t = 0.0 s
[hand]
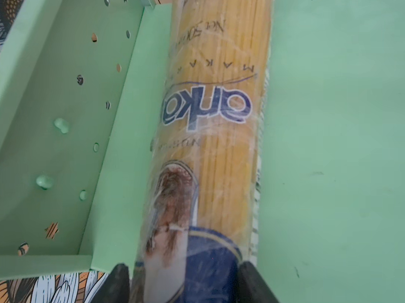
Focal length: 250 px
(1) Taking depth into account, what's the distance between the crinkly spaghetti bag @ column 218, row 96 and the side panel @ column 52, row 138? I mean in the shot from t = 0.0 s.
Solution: around 8.9 cm
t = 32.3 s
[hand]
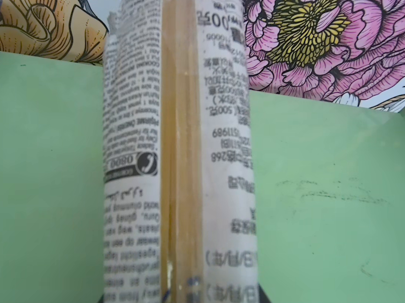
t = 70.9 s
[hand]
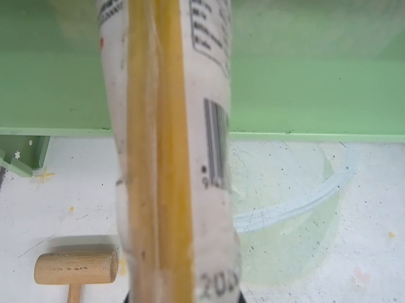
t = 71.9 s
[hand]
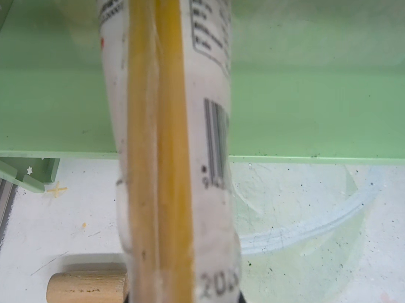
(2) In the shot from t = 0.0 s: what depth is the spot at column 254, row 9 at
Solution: around 13.5 cm
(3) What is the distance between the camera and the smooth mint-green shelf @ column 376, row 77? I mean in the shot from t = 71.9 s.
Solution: around 20.8 cm
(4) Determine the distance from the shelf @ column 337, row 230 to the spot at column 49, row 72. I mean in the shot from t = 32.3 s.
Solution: around 23.0 cm
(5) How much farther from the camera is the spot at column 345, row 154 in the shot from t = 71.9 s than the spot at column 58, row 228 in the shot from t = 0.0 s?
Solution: 4.6 cm
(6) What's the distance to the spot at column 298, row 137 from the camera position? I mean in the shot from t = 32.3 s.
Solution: around 21.3 cm
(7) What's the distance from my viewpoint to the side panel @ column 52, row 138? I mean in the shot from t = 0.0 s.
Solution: around 12.7 cm
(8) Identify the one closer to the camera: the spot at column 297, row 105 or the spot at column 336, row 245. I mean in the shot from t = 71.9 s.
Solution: the spot at column 297, row 105
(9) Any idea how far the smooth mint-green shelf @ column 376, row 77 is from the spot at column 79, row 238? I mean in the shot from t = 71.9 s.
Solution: around 31.6 cm
